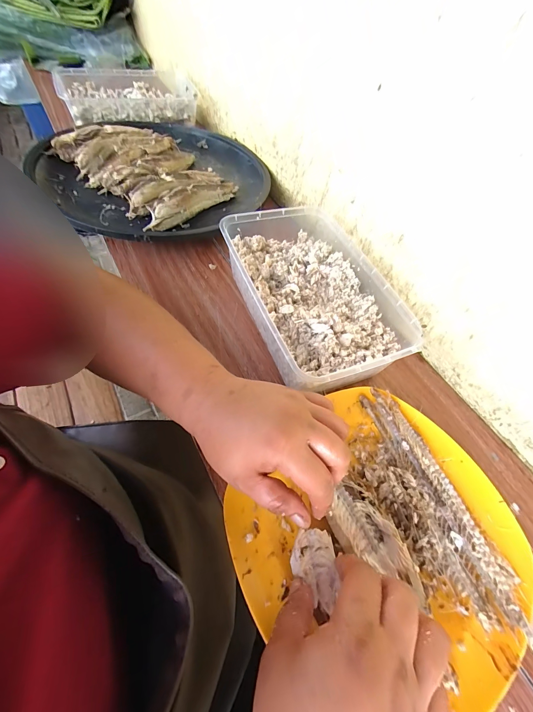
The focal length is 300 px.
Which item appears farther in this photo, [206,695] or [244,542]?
[206,695]

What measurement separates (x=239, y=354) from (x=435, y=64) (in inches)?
13.54

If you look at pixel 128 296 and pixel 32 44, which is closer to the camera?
pixel 128 296

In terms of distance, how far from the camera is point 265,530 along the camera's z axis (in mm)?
263

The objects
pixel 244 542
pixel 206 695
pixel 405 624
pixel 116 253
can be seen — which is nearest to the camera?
pixel 405 624

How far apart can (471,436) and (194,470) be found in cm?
39.0

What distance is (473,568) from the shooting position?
25.9 centimetres

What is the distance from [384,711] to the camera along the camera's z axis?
0.15m

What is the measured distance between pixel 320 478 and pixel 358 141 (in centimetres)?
40.1

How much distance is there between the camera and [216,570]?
39.1 centimetres

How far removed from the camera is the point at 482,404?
1.176 ft

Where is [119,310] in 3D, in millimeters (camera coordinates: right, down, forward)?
(-141, -43, 289)

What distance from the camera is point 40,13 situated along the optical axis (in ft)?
2.47

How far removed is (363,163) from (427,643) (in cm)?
46.6

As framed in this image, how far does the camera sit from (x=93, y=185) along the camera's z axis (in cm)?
47.2

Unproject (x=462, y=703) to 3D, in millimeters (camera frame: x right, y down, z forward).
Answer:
(138, 244, 212)

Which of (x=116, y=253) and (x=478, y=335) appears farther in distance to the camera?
(x=116, y=253)

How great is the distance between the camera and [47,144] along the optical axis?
0.48 metres

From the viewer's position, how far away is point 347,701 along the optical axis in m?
0.15

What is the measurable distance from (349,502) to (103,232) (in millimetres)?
426

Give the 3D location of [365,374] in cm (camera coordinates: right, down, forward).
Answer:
(11.4, 2.1, 34.7)

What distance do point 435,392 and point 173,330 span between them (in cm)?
32.0

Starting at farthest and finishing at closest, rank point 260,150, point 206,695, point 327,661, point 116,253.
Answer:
point 260,150
point 116,253
point 206,695
point 327,661
